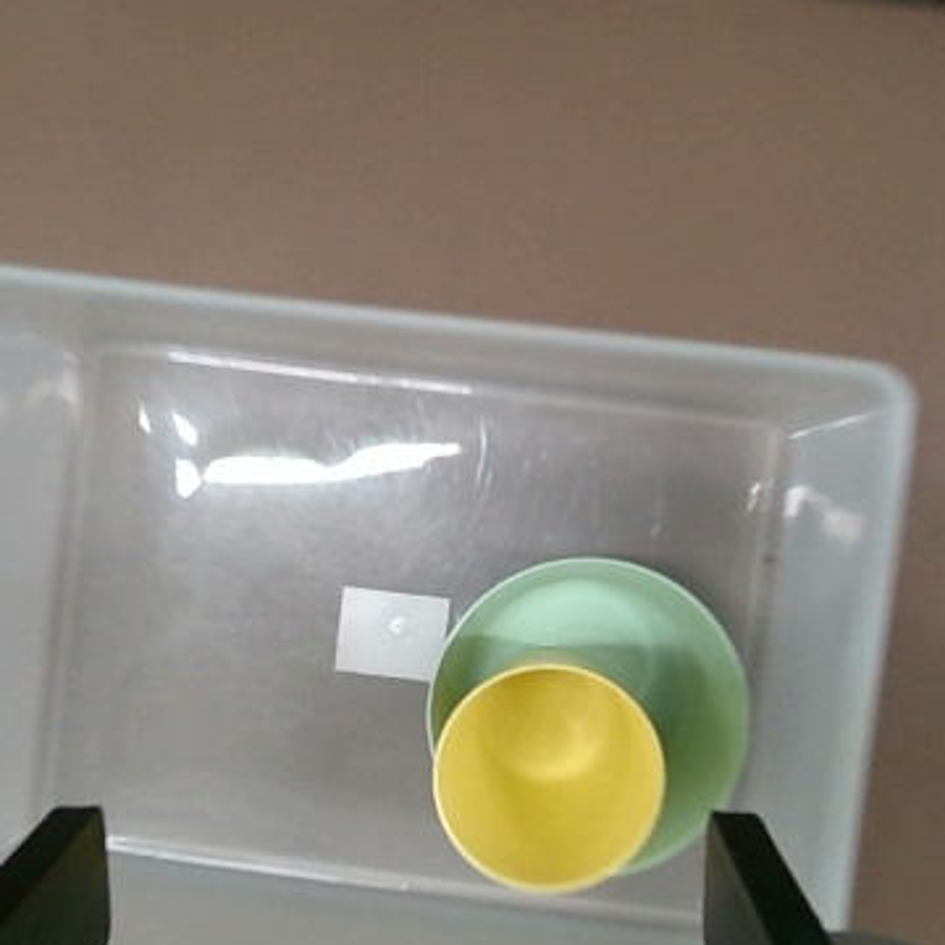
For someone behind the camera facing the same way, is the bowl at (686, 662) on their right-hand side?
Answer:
yes
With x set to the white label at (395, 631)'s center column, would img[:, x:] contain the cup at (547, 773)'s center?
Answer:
yes
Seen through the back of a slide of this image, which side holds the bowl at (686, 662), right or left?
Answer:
left
